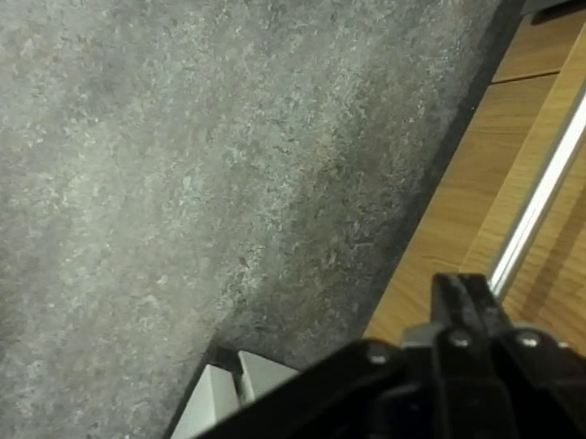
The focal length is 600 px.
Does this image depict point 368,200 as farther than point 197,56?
Yes

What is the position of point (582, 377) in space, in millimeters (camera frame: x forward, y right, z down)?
(103, 52, 29)

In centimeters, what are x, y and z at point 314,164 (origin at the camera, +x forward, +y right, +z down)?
(93.2, 3.5, -8.6)

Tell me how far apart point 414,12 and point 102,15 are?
0.451m

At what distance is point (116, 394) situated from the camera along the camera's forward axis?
933 millimetres

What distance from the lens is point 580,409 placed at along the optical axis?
3.63 inches

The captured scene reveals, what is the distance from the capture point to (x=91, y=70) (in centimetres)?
85.6

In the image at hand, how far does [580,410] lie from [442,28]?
91.4 cm

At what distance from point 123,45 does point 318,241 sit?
1.313ft

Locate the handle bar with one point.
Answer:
(559, 159)

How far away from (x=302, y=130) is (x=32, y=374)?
1.769ft

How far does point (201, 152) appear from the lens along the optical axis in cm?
89.7

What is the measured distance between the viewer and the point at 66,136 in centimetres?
86.5

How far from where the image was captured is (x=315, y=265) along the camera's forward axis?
961 mm

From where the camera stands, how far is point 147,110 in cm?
87.5

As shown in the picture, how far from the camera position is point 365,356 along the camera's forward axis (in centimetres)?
11.7

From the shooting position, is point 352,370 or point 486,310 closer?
point 352,370

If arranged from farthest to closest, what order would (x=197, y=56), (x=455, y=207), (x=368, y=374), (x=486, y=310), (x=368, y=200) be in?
(x=368, y=200) → (x=197, y=56) → (x=455, y=207) → (x=486, y=310) → (x=368, y=374)
